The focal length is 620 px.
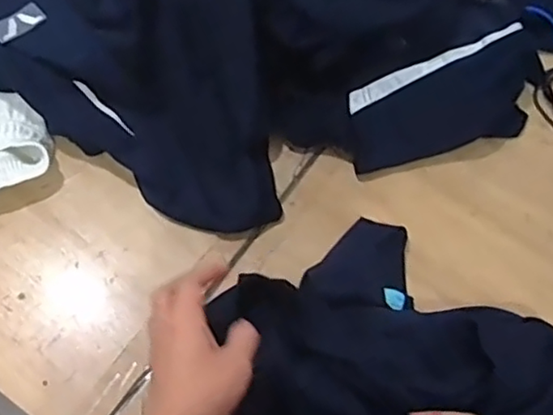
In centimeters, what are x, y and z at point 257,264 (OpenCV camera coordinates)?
(-2.5, 6.9, 73.0)

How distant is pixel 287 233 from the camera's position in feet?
2.410

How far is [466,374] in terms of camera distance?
2.000ft

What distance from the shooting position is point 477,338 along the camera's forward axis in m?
0.638

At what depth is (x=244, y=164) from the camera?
2.279 feet

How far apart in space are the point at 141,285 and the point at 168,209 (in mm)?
94

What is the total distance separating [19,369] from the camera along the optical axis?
24.52 inches

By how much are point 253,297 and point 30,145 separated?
1.030ft

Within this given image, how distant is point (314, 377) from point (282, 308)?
0.263ft

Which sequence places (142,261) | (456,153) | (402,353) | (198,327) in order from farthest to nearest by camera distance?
(456,153) > (142,261) > (402,353) > (198,327)

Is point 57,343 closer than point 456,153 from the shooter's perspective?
Yes

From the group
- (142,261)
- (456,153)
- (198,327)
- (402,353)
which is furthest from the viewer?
(456,153)

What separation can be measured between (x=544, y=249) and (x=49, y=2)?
2.046ft

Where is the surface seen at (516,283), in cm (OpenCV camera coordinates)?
(27.1, 8.9, 73.4)

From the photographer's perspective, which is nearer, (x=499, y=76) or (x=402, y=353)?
(x=402, y=353)

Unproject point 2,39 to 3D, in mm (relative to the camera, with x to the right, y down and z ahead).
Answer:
(-295, -179, 648)

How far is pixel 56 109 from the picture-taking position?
0.684 m

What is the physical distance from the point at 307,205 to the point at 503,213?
0.771 ft

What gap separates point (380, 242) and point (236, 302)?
0.183 meters

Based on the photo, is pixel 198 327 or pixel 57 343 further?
pixel 57 343

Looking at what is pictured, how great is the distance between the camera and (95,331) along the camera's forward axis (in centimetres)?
65.2

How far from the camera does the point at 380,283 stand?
0.684 metres

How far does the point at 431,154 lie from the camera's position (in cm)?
79.0
